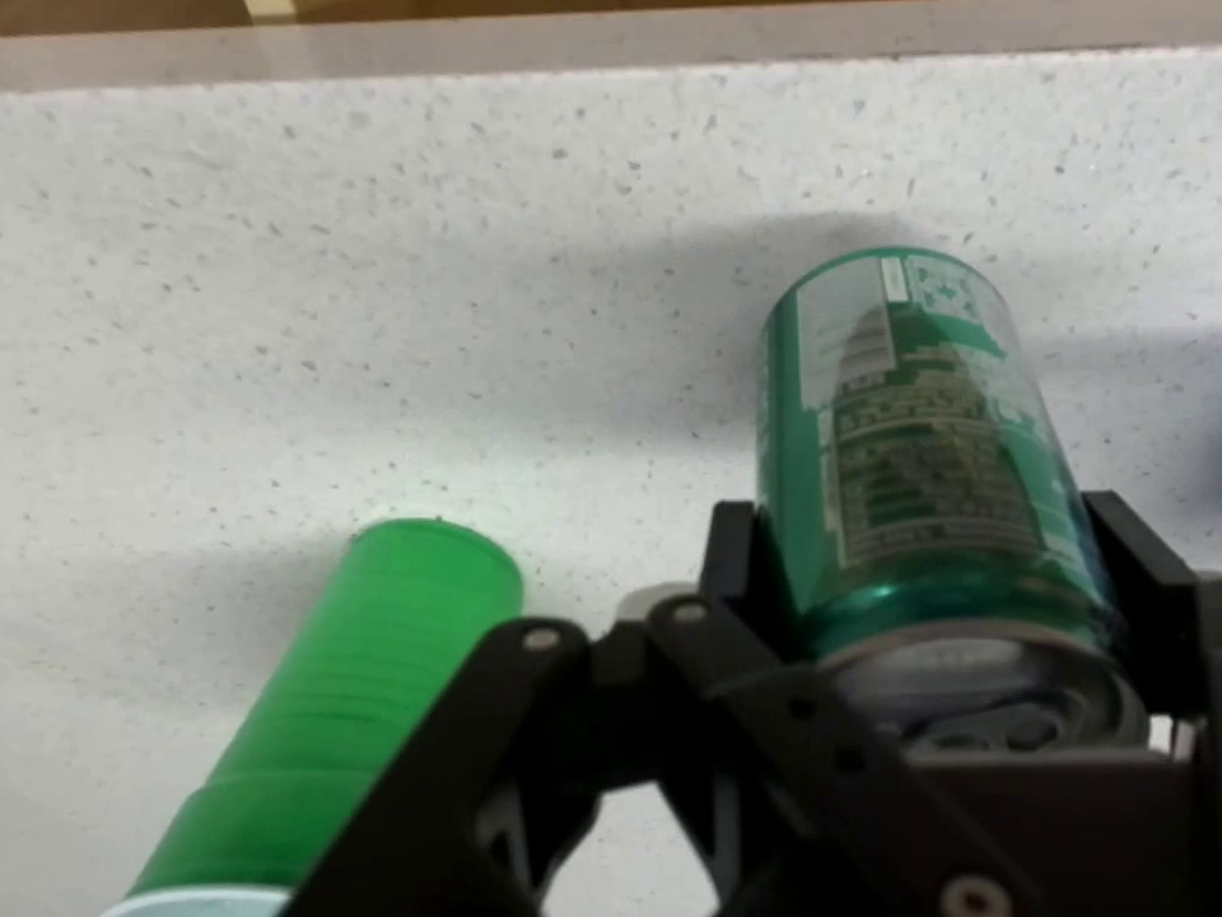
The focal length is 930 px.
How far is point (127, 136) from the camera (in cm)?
20.2
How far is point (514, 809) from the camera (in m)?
0.097
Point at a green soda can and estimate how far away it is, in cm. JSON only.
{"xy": [919, 498], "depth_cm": 12.9}
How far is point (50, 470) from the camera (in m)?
0.273
